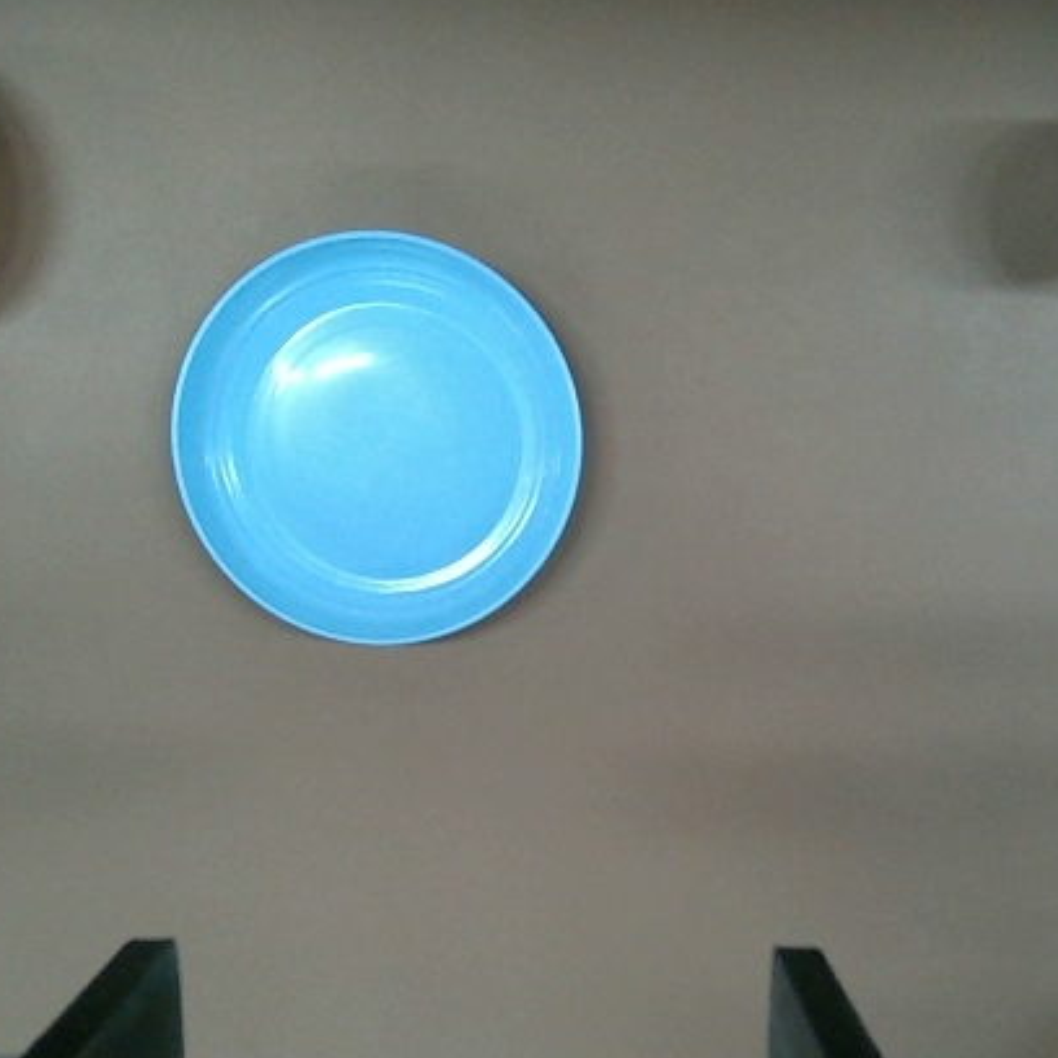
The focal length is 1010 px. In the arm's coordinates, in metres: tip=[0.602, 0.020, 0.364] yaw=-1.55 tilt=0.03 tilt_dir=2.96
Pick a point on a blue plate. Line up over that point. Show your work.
Blue plate: pixel (374, 426)
Spot straight below the gripper: (528, 618)
Gap right in the picture ≈ -0.075 m
Gap up in the picture ≈ 0.099 m
Picture right, in the arm's axes = (cos(yaw), sin(yaw)) = (cos(-1.55), sin(-1.55)) = (0.021, -1.000)
Picture up, in the arm's axes = (-sin(yaw), cos(yaw)) = (1.000, 0.021)
Move = gap right * picture right + gap up * picture up = -0.075 * (0.021, -1.000) + 0.099 * (1.000, 0.021) = (0.097, 0.077) m
Target = tip + move = (0.602, 0.020) + (0.097, 0.077) = (0.699, 0.097) m
Distance to move = sqrt(0.097^2 + 0.077^2) = 0.124 m
Lined up already (within 0.02 m)? 0.124 >= 0.02, so no
